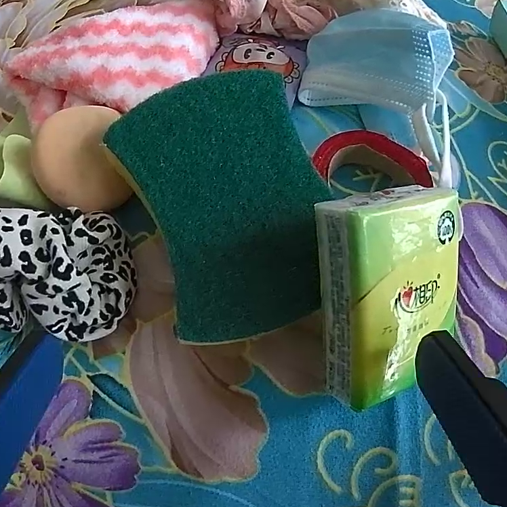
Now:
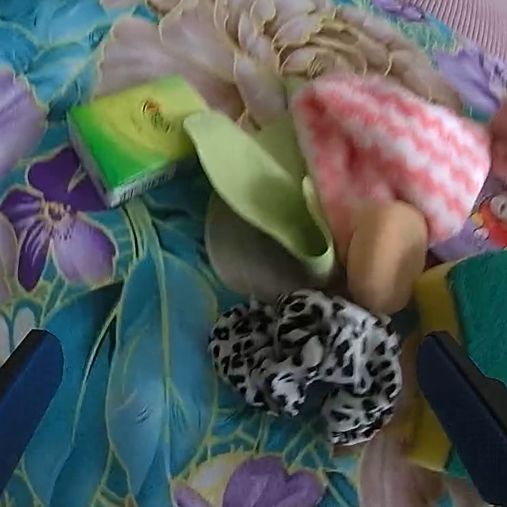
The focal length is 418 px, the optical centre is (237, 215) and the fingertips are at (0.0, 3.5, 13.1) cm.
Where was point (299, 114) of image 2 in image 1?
[16, 90]
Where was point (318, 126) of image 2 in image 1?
[32, 89]
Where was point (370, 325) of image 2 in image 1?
[33, 217]
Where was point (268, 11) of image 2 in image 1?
[20, 25]
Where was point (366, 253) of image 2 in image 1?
[39, 163]
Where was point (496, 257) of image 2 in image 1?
[160, 96]
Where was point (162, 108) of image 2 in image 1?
out of view
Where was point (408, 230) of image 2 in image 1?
[78, 124]
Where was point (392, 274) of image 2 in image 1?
[71, 168]
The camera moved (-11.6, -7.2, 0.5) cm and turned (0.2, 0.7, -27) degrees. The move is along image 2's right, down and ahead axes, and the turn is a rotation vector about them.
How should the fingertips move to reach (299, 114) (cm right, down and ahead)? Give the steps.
In image 1: (16, 90)
Lens distortion: too large to triangulate
Depth by eye ≈ 20.3 cm
Right of the camera ≈ 3.1 cm
Down from the camera ≈ -5.1 cm
From the fingertips = (right, down, depth) − fingertips = (3.1, -5.1, 20.3) − (0.0, 3.5, 13.1) = (3.1, -8.6, 7.2) cm
Would the fingertips close on that exact spot? no
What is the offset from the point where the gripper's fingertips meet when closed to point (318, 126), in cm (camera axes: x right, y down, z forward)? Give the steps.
In image 1: (32, 89)
Lens distortion: too large to triangulate
Depth by eye ≈ 19.8 cm
Right of the camera ≈ 4.0 cm
Down from the camera ≈ -4.3 cm
From the fingertips = (right, down, depth) − fingertips = (4.0, -4.3, 19.8) − (0.0, 3.5, 13.1) = (4.0, -7.8, 6.7) cm
Would the fingertips close on that exact spot? no
